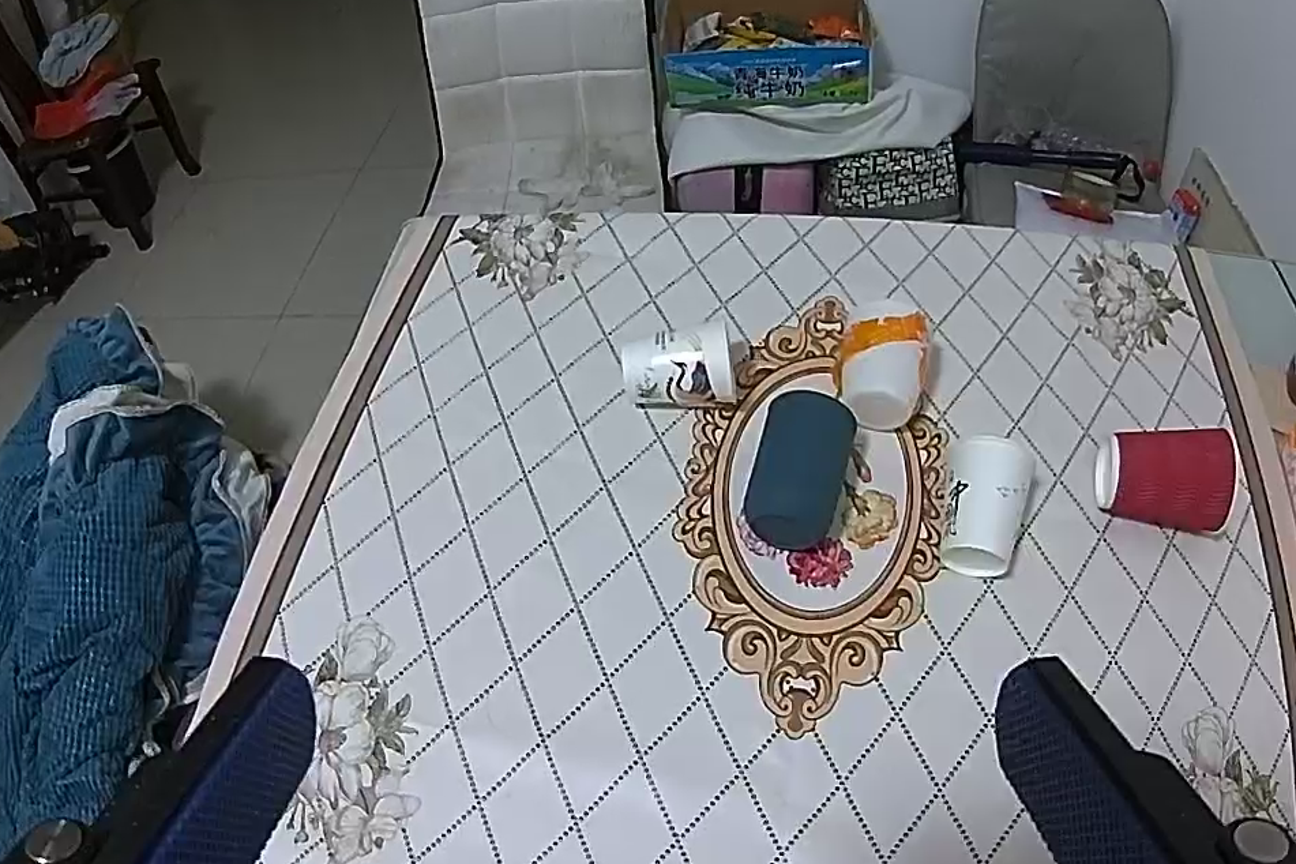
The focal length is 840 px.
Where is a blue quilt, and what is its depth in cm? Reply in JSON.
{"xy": [32, 583], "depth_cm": 88.1}
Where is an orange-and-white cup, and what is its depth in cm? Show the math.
Pixel: (882, 365)
Endpoints: (882, 314), (888, 431)
Size in pixels = √((888 − 882)² + (431 − 314)²) = 117 px
True size ≈ 9.5 cm
Depth = focal length × true size ÷ size in pixels = 840 × 9.5 ÷ 117 = 68.2 cm
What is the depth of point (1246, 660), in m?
0.52
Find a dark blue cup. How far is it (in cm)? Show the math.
Pixel: (793, 470)
Endpoints: (777, 547), (821, 393)
Size in pixels = √((821 − 777)² + (547 − 393)²) = 160 px
True size ≈ 12.2 cm
Depth = focal length × true size ÷ size in pixels = 840 × 12.2 ÷ 160 = 64.0 cm
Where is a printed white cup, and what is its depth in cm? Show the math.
Pixel: (682, 365)
Endpoints: (623, 377), (742, 360)
Size in pixels = √((742 − 623)² + (377 − 360)²) = 120 px
True size ≈ 9.8 cm
Depth = focal length × true size ÷ size in pixels = 840 × 9.8 ÷ 120 = 68.6 cm
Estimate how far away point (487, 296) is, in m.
0.81
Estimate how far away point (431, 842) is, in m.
0.50
